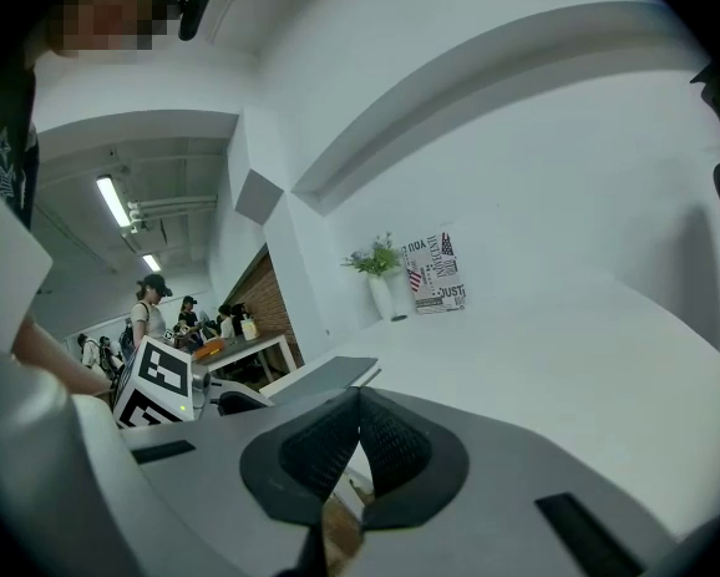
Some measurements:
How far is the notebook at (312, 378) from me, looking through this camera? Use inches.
15.0 inches from the camera.

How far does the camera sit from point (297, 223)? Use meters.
Its depth is about 0.883 meters.

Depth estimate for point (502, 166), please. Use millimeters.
Roughly 425 millimeters.

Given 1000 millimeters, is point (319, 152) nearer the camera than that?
Yes

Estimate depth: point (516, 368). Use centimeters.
Depth: 21.5 centimeters.

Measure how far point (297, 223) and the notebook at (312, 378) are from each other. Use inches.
Around 29.6 inches, point to point.

